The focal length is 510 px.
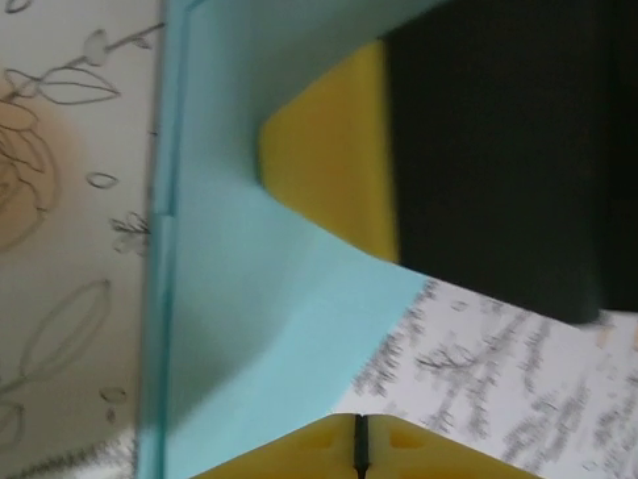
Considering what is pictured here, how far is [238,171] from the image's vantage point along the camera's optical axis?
10.9 centimetres

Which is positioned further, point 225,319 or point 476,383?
point 476,383

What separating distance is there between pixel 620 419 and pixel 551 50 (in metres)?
0.22

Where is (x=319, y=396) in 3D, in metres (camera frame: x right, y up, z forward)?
(0.000, -0.039, 0.127)

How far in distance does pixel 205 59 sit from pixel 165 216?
3.2 cm

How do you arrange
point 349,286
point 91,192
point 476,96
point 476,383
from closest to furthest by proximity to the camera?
point 476,96
point 91,192
point 349,286
point 476,383

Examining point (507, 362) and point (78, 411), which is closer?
point (78, 411)

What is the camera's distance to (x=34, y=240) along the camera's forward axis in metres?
0.09

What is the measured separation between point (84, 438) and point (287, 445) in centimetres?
4.4

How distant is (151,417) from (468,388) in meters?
0.10

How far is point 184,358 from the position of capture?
0.349ft

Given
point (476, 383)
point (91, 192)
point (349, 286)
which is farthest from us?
point (476, 383)

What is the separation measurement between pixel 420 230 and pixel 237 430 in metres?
0.07

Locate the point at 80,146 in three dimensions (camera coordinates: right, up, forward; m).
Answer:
(-0.041, 0.016, 0.092)

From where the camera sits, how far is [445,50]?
7.3 centimetres

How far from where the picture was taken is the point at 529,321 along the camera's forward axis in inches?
6.97

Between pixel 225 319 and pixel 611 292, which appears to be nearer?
pixel 611 292

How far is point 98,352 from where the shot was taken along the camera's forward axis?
0.318ft

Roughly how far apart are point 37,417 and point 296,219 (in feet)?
0.21

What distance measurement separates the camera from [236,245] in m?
0.11

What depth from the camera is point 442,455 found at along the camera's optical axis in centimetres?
7.1

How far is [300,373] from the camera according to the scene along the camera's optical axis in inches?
4.85

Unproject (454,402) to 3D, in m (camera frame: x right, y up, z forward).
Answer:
(0.043, -0.051, 0.158)
